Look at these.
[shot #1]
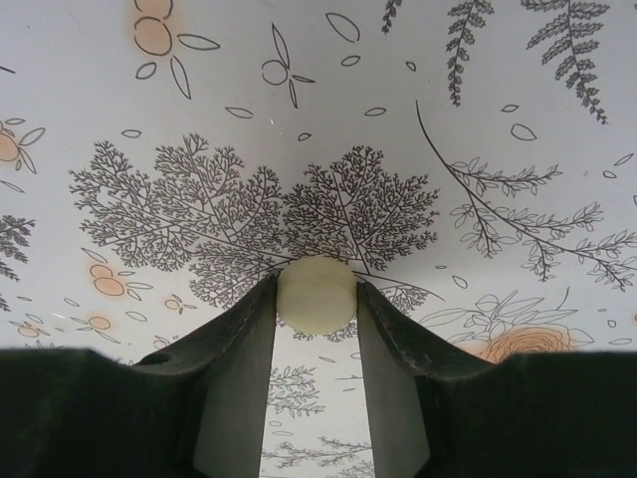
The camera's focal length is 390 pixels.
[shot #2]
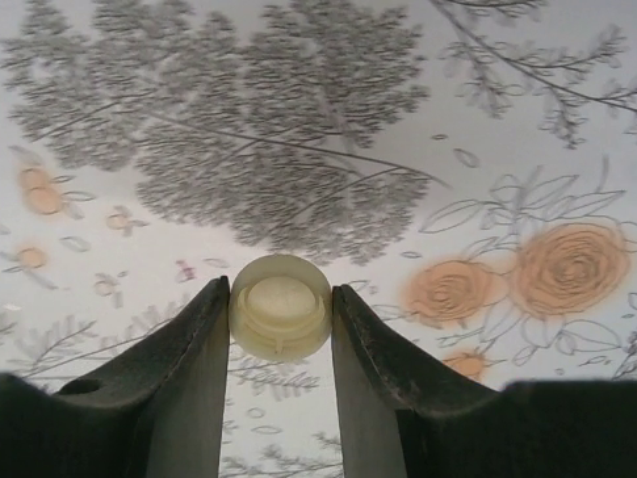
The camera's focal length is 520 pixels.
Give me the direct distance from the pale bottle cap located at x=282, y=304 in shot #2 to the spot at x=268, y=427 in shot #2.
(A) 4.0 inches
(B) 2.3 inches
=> (A) 4.0 inches
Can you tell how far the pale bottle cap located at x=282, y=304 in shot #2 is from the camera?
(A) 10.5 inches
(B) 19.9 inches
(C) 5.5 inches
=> (C) 5.5 inches
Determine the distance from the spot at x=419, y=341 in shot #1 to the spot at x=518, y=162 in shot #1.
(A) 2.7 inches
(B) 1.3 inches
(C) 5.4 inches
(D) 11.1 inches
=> (A) 2.7 inches
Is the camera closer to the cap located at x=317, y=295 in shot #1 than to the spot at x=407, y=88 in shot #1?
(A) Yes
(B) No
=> (B) No
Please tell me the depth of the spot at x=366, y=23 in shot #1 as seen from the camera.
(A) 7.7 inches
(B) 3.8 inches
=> (B) 3.8 inches
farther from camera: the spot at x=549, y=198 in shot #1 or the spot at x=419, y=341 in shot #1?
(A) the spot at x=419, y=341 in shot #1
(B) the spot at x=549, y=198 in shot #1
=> (B) the spot at x=549, y=198 in shot #1
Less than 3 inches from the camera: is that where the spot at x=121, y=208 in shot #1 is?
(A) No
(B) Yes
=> (A) No
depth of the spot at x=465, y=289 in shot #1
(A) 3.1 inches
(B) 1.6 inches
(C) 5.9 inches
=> (C) 5.9 inches
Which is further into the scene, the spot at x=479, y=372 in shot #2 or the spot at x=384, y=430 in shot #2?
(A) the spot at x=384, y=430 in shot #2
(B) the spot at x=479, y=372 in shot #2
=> (B) the spot at x=479, y=372 in shot #2
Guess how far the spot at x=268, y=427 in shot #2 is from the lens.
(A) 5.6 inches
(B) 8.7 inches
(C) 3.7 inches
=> (B) 8.7 inches
